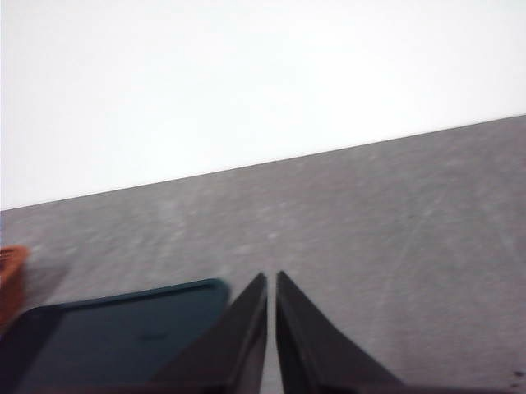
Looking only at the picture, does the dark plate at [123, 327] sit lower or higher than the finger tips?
Lower.
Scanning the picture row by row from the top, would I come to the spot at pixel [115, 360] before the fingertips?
No.
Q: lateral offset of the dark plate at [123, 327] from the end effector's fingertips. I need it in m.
0.160 m left.
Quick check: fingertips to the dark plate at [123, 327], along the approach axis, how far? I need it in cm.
22.4 cm.
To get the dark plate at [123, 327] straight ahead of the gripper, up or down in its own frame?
Down.
